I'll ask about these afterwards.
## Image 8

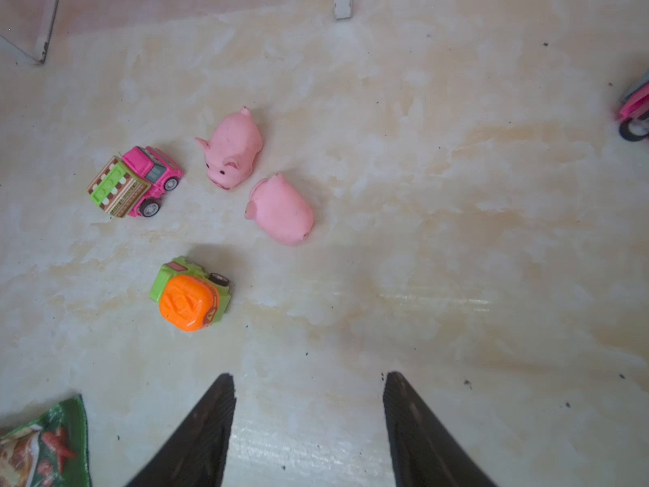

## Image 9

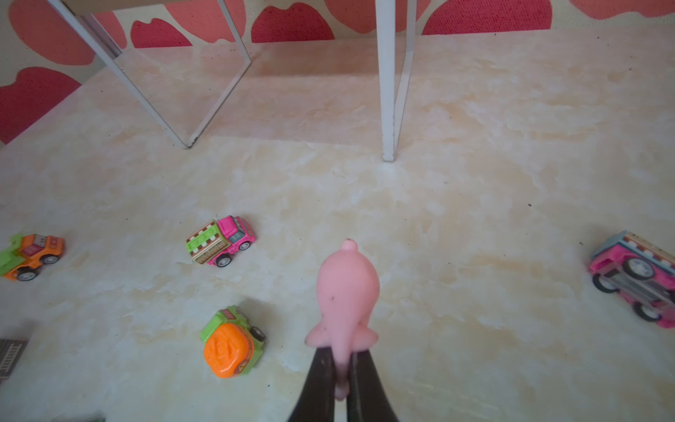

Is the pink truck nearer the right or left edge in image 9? left
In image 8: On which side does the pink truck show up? left
